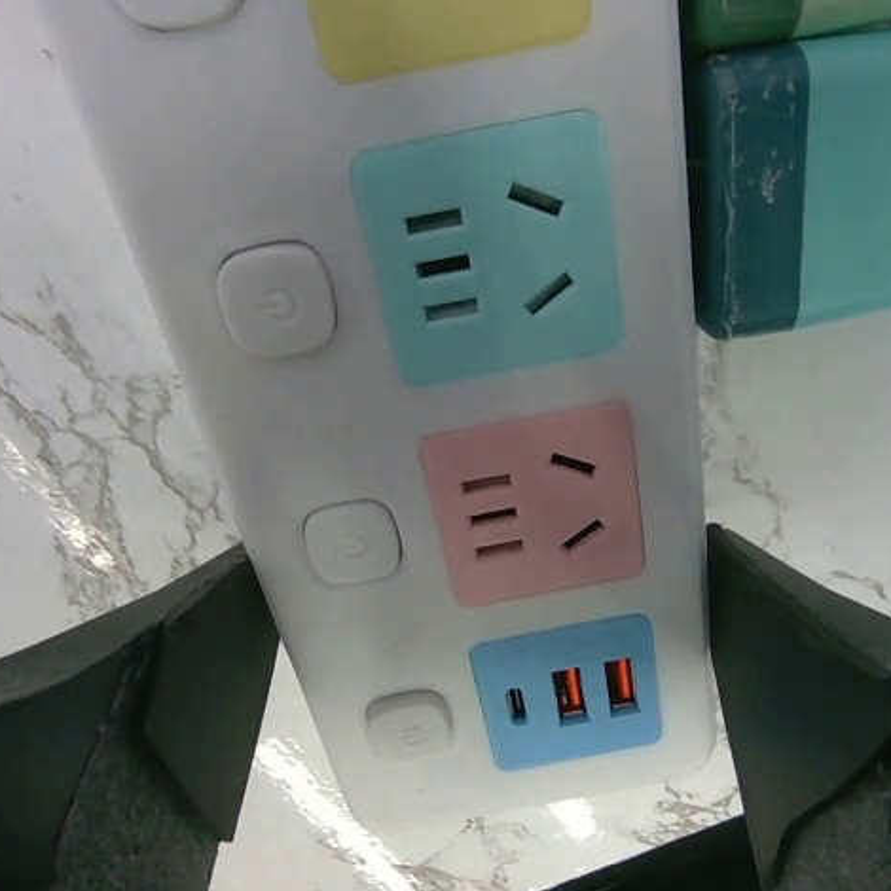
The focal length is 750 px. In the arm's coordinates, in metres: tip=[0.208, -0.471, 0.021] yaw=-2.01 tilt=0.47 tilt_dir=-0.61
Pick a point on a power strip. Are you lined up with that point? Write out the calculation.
Power strip: pixel (406, 217)
Where the gripper would land: (491, 551)
Gap right in the picture ≈ -0.013 m
Gap up in the picture ≈ 0.067 m
Picture right, in the arm's axes = (cos(yaw), sin(yaw)) = (cos(-2.01), sin(-2.01)) = (-0.425, -0.905)
Picture up, in the arm's axes = (-sin(yaw), cos(yaw)) = (0.905, -0.425)
Move = gap right × picture right + gap up × picture up = -0.013 × (-0.425, -0.905) + 0.067 × (0.905, -0.425) = (0.066, -0.017) m
Goal = tip + move = (0.208, -0.471) + (0.066, -0.017) = (0.274, -0.488) m
Length of the move = √(0.066² + (-0.017)²) = 0.068 m
Lined up (within 0.02 m)? 0.068 ≥ 0.02, so no
